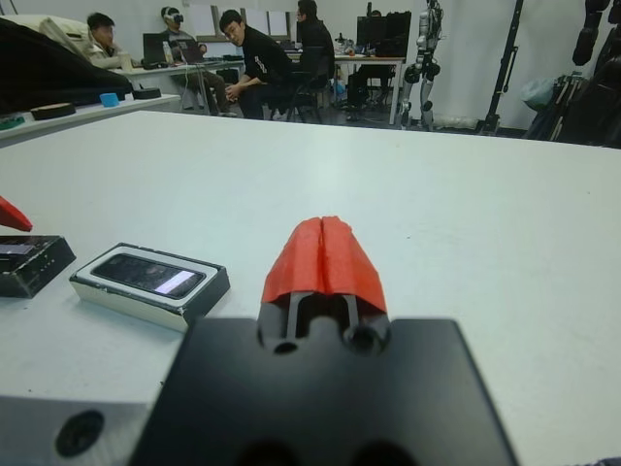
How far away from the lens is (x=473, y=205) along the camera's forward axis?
0.336 m

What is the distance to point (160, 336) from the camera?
0.189 metres

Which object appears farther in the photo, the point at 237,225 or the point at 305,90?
the point at 305,90

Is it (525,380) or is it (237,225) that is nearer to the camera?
(525,380)

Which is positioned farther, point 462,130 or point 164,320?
point 462,130

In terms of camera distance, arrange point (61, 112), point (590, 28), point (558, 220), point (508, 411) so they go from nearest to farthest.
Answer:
point (508, 411) → point (558, 220) → point (61, 112) → point (590, 28)

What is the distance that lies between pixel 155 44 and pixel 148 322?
3071mm

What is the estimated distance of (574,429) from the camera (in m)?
0.136

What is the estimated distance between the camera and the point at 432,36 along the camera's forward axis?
6.955 ft

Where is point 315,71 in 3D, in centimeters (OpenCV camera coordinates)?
(-3.4, -150.0, 240.8)

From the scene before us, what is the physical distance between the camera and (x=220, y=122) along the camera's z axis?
0.736m

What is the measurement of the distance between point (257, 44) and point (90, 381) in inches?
94.45

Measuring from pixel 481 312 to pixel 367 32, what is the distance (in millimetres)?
3371

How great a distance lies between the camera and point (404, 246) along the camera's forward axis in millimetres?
268

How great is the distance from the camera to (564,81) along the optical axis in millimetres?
1988

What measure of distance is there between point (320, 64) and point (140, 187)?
2.505 meters

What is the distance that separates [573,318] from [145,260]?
1.016 ft

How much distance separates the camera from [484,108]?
2616mm

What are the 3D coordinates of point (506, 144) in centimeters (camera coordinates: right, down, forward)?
(35.2, -20.2, 54.3)

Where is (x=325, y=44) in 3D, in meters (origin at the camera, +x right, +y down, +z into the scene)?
(0.046, -1.700, 2.367)

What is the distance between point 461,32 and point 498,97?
0.701 m

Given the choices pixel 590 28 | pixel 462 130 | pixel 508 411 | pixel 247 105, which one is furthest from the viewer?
pixel 462 130

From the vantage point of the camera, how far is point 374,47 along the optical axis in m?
2.801
